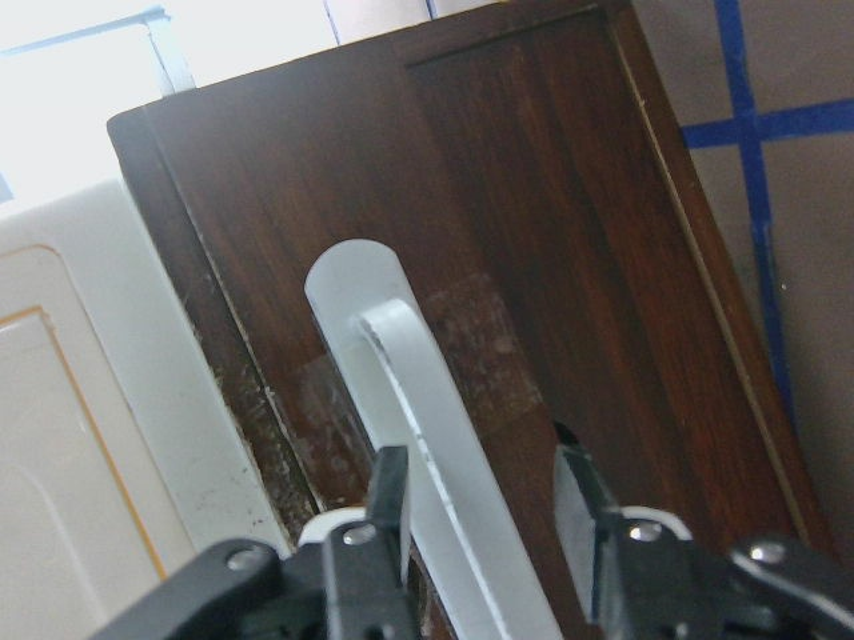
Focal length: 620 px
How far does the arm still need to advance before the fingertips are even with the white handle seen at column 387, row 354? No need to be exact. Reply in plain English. In the gripper's forward direction, the gap from the tips to the white handle seen at column 387, row 354 measures 3cm.
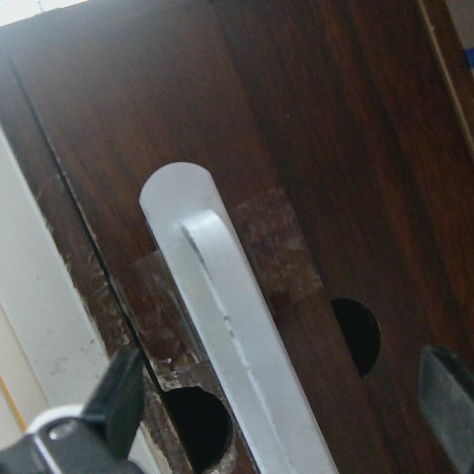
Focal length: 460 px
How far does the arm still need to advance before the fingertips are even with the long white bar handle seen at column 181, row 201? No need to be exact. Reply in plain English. In the gripper's forward direction, the gap from the tips to the long white bar handle seen at column 181, row 201 measures 3cm.
